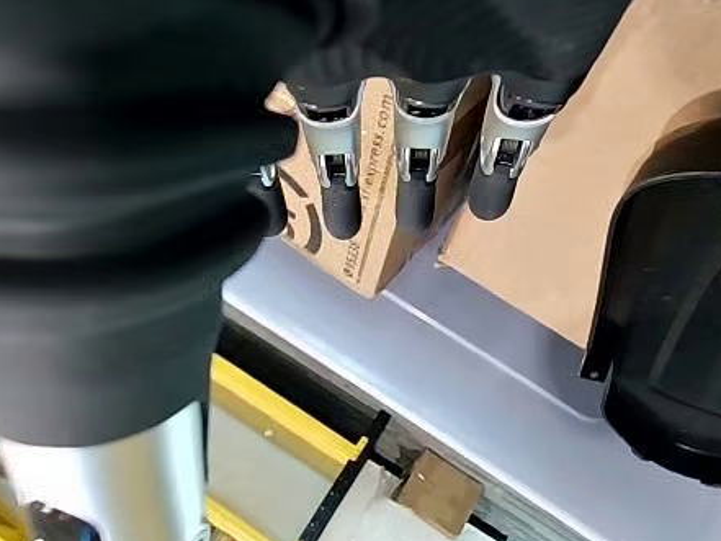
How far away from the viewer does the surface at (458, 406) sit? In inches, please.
Roughly 16.9 in

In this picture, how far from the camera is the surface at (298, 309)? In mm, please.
Roughly 434 mm

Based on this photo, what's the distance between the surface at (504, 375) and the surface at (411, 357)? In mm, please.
Roughly 82 mm

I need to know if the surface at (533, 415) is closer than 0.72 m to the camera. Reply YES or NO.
YES

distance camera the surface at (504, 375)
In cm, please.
Roughly 43.6 cm

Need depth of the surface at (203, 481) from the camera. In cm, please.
Roughly 8.1 cm

